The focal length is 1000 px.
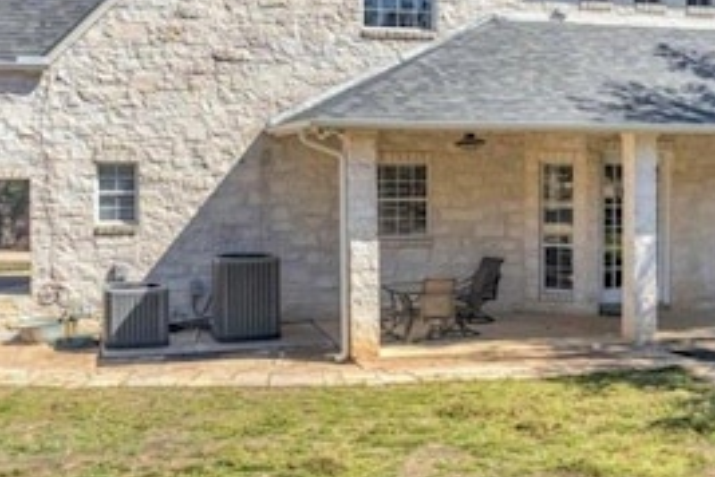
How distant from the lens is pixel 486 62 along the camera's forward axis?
615 inches

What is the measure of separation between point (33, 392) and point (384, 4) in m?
8.64

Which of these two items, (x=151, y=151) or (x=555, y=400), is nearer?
(x=555, y=400)

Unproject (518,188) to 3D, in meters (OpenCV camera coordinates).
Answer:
(2.88, -0.89, 17.58)

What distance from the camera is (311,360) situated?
46.1ft

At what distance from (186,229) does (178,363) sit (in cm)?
312

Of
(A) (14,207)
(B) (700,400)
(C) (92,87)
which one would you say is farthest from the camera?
(A) (14,207)

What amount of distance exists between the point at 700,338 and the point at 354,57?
740 cm

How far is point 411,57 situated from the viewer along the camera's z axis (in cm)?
1695

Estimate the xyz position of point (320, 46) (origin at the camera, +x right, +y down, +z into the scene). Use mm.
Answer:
(-609, -3272, 17073)

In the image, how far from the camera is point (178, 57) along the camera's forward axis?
1670cm

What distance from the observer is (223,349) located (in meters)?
14.8

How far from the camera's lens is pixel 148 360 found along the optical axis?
572 inches

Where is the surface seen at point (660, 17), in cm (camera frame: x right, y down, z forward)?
(583, -426, 1851)

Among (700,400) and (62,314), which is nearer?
(700,400)

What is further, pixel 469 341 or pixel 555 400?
pixel 469 341

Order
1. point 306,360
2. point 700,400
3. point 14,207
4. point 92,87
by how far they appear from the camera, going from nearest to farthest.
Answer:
point 700,400 → point 306,360 → point 92,87 → point 14,207

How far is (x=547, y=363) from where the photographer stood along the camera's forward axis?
1350 cm

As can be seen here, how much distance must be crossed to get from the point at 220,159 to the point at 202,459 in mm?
8146

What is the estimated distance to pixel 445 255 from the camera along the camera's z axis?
17.4 m

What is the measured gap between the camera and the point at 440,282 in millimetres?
14947

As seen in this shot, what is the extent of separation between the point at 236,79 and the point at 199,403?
6.76 metres

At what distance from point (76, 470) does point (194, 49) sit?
901 cm
